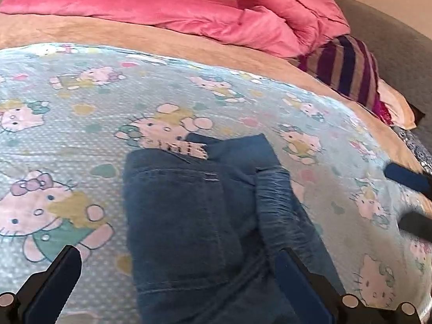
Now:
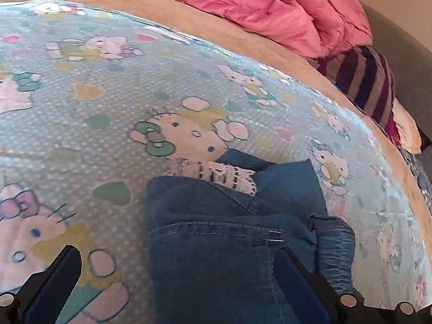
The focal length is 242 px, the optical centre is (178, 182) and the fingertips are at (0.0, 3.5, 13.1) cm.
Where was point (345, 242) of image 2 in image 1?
[279, 180]
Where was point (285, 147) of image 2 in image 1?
[249, 131]
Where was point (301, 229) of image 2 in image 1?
[239, 174]
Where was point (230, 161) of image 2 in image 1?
[188, 140]
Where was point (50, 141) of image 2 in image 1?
[59, 144]
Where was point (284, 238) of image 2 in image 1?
[220, 179]
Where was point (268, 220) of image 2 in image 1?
[207, 168]
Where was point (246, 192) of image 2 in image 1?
[198, 157]
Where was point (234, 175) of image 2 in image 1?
[187, 147]
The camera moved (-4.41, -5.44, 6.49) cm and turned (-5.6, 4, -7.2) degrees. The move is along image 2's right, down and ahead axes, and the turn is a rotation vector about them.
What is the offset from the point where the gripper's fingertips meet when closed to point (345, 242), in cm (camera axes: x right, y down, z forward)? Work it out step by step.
Match in image 1: (279, 180)
Lens distortion: too large to triangulate
Estimated depth ≈ 13.7 cm
Right of the camera ≈ 11.9 cm
Down from the camera ≈ 4.3 cm
Offset = (right, down, depth) − fingertips = (11.9, 4.3, 13.7) − (0.0, 3.5, 13.1) = (11.9, 0.8, 0.6) cm
Is that point where the fingertips would close? no
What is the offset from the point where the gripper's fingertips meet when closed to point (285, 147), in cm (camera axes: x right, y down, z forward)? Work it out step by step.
Match in image 1: (249, 131)
Lens distortion: too large to triangulate
Estimated depth ≈ 29.4 cm
Right of the camera ≈ 14.1 cm
Down from the camera ≈ -4.6 cm
Offset = (right, down, depth) − fingertips = (14.1, -4.6, 29.4) − (0.0, 3.5, 13.1) = (14.1, -8.1, 16.3) cm
Is that point where the fingertips would close? no
